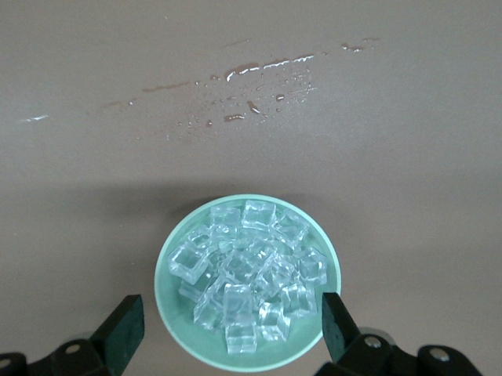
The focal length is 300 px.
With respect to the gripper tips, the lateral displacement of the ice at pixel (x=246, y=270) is 0.7 cm to the right.
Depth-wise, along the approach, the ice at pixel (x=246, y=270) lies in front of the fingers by 7.3 cm.
